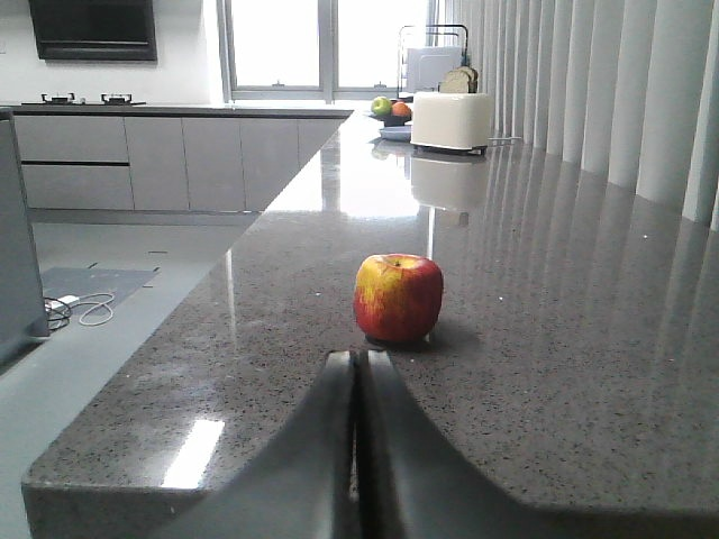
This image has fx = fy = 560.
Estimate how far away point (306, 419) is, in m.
0.091
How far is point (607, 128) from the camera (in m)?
1.233
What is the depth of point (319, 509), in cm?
6.6
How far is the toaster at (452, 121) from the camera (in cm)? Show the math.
True size ≈ 23.1 cm
Endpoints: (412, 119), (491, 123)
Size in the image = √((491 - 412)² + (123 - 119)²) = 79 px
Depth = focal length × true size / size in the image = 560 × 23.1 / 79 = 163.7 cm
